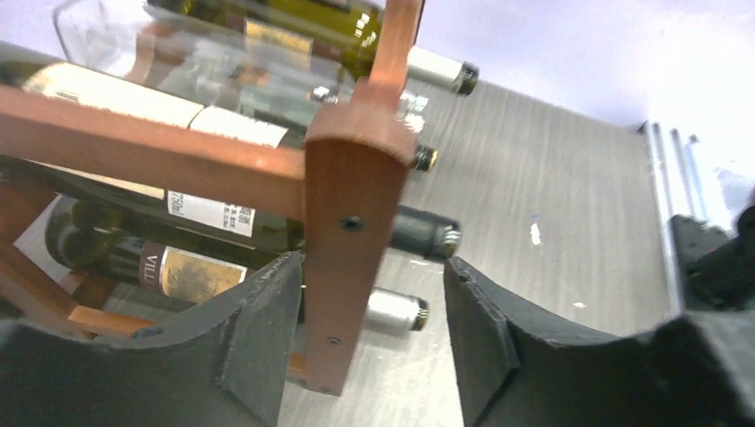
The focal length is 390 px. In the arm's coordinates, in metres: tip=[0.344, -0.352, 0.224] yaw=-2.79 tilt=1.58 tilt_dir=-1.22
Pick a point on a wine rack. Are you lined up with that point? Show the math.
Wine rack: at (326, 189)
Where the gripper would land, going straight down: (371, 261)
Error right in the picture: about -0.018 m
Error up in the picture: about -0.002 m
Picture right, in the arm's axes = (cos(yaw), sin(yaw)) = (cos(-2.79), sin(-2.79)) = (-0.939, -0.344)
Picture up, in the arm's axes = (-sin(yaw), cos(yaw)) = (0.344, -0.939)
Move = error right * picture right + error up * picture up = -0.018 * (-0.939, -0.344) + (-0.002) * (0.344, -0.939) = (0.016, 0.008) m
Goal = tip + move = (0.344, -0.352) + (0.016, 0.008) = (0.360, -0.344) m
Distance to move = sqrt(0.016^2 + 0.008^2) = 0.018 m
Lined up (within 0.02 m)? 0.018 < 0.02, so yes
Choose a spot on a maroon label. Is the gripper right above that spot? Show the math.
Maroon label: at (153, 249)
Where the gripper would land, going straight down: (371, 261)
Error right in the picture: about -0.145 m
Error up in the picture: about 0.076 m
Picture right, in the arm's axes = (cos(yaw), sin(yaw)) = (cos(-2.79), sin(-2.79)) = (-0.939, -0.344)
Picture up, in the arm's axes = (-sin(yaw), cos(yaw)) = (0.344, -0.939)
Move = error right * picture right + error up * picture up = -0.145 * (-0.939, -0.344) + 0.076 * (0.344, -0.939) = (0.162, -0.021) m
Goal = tip + move = (0.344, -0.352) + (0.162, -0.021) = (0.506, -0.373) m
Distance to move = sqrt(0.162^2 + (-0.021)^2) = 0.163 m
Lined up (within 0.02 m)? 0.163 >= 0.02, so no
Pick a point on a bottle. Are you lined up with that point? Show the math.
Bottle: at (328, 30)
Where the gripper would land, going straight down: (371, 261)
Error right in the picture: about -0.035 m
Error up in the picture: about 0.244 m
Picture right, in the arm's axes = (cos(yaw), sin(yaw)) = (cos(-2.79), sin(-2.79)) = (-0.939, -0.344)
Picture up, in the arm's axes = (-sin(yaw), cos(yaw)) = (0.344, -0.939)
Move = error right * picture right + error up * picture up = -0.035 * (-0.939, -0.344) + 0.244 * (0.344, -0.939) = (0.117, -0.217) m
Goal = tip + move = (0.344, -0.352) + (0.117, -0.217) = (0.461, -0.569) m
Distance to move = sqrt(0.117^2 + (-0.217)^2) = 0.247 m
Lined up (within 0.02 m)? 0.247 >= 0.02, so no
